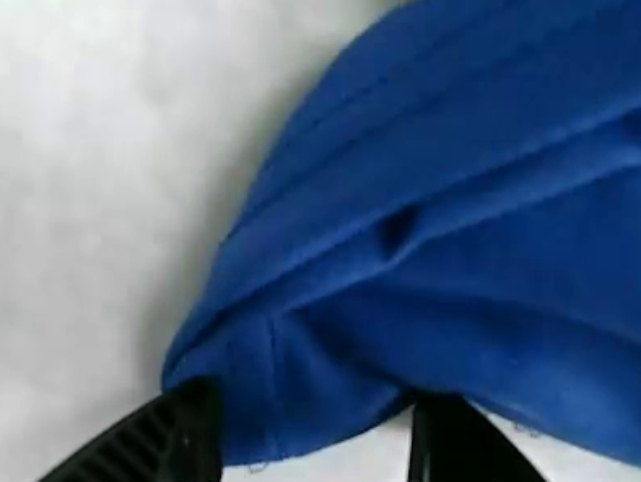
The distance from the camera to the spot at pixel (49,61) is 113 mm.
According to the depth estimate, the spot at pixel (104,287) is 120 mm from the camera.
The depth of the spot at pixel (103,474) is 101 mm.
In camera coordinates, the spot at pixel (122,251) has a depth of 119 mm.
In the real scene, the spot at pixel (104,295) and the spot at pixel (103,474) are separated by 32 mm, point to point.
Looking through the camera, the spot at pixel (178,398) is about 118 mm away.
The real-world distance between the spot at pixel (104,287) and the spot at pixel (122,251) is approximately 7 mm.
